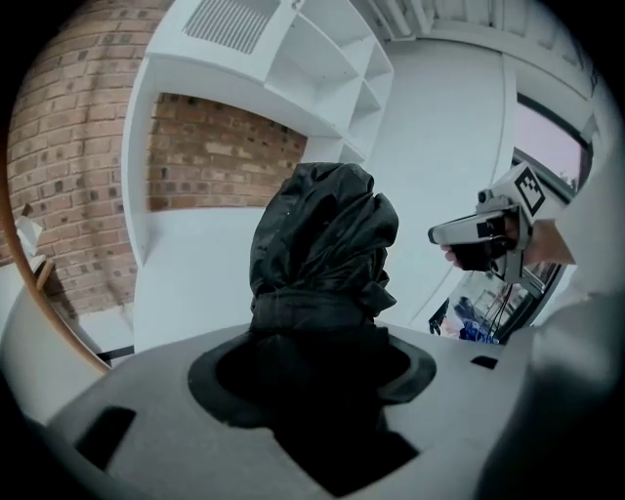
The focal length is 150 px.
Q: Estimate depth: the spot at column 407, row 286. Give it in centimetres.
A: about 105.8 centimetres
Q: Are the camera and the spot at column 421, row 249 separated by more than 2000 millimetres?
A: no
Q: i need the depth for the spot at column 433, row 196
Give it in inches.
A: about 33.5 inches
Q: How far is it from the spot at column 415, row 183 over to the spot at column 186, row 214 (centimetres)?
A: about 138.0 centimetres
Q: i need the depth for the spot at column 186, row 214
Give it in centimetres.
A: about 48.1 centimetres
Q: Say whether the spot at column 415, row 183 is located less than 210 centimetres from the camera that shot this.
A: yes
